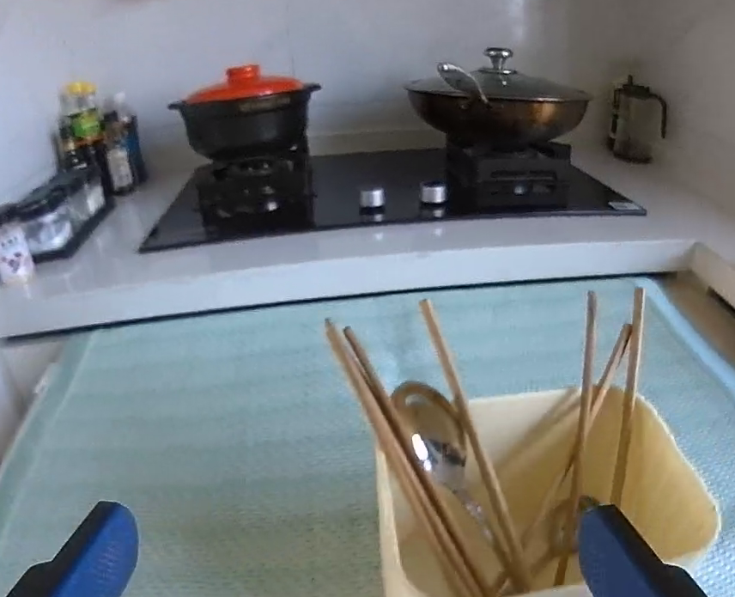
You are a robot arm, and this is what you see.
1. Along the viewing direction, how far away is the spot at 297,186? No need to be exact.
Maybe 83 cm.
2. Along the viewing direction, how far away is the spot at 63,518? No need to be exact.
Maybe 36 cm.
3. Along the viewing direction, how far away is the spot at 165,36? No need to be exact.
Maybe 97 cm.
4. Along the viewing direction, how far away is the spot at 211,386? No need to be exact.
Maybe 52 cm.
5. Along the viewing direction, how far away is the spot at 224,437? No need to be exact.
Maybe 45 cm.
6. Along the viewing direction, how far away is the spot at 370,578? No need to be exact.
Maybe 32 cm.
